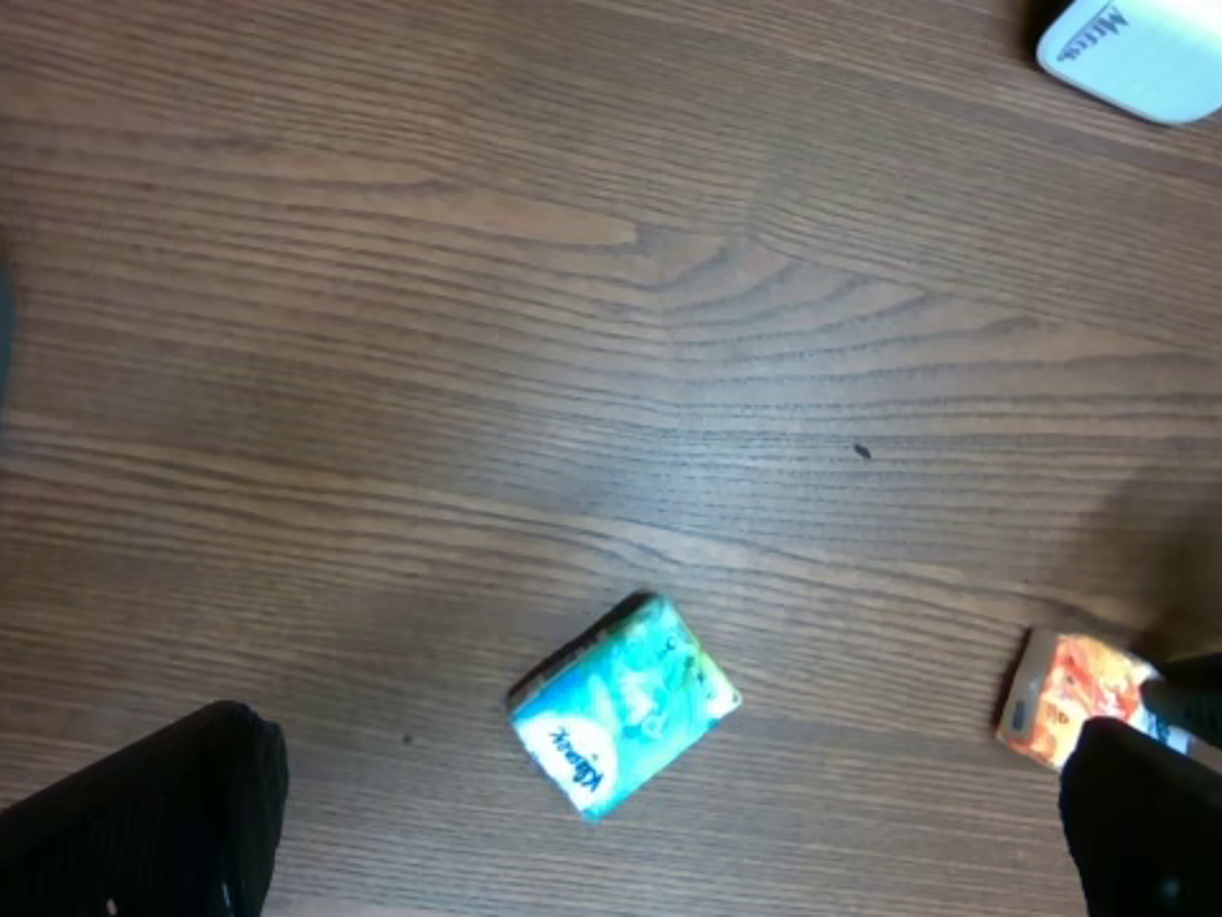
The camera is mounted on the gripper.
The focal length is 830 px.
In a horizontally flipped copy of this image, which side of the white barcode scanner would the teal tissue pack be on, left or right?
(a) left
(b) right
(b)
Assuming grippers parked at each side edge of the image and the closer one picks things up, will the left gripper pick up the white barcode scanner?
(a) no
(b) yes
(a)
